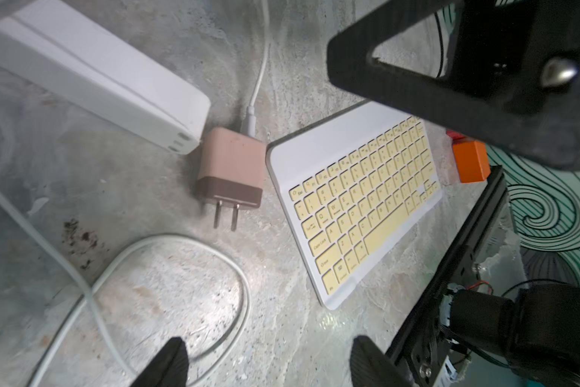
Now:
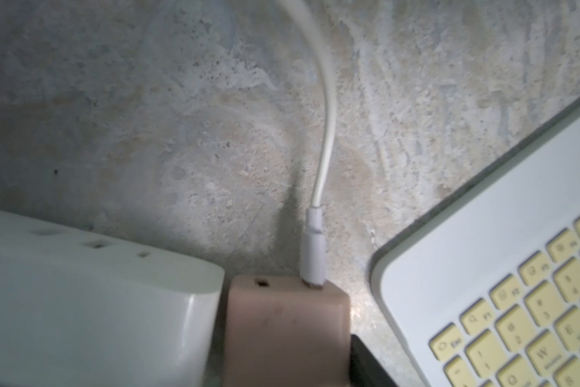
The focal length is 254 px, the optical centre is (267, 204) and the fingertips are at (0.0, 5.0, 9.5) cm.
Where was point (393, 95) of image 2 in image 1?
[283, 71]
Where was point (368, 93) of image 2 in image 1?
[272, 66]
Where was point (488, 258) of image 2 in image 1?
[316, 159]
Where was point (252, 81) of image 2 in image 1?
[218, 35]
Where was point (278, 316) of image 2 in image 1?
[236, 140]
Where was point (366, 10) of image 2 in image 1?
[275, 26]
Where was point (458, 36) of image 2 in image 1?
[312, 57]
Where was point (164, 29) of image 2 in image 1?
out of view
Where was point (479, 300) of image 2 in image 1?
[311, 177]
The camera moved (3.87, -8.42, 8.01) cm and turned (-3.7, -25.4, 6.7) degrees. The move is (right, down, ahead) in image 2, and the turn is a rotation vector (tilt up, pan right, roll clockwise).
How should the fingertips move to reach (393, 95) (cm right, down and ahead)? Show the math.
In image 1: (283, 71)
Lens distortion: small, but non-square pixels can throw off triangulation
Depth ≈ 10.8 cm
Right of the camera ≈ 5.4 cm
Down from the camera ≈ -4.4 cm
From the fingertips = (right, down, depth) - fingertips = (5.4, -4.4, 10.8) - (0.0, 5.0, 9.5) = (5.4, -9.4, 1.3) cm
Between the fingers? no
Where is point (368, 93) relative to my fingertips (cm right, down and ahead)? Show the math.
In image 1: (272, 66)
Lens distortion: small, but non-square pixels can throw off triangulation
Depth ≈ 10.7 cm
Right of the camera ≈ 4.3 cm
Down from the camera ≈ -4.4 cm
From the fingertips = (right, down, depth) - fingertips = (4.3, -4.4, 10.7) - (0.0, 5.0, 9.5) = (4.3, -9.4, 1.2) cm
Between the fingers? no
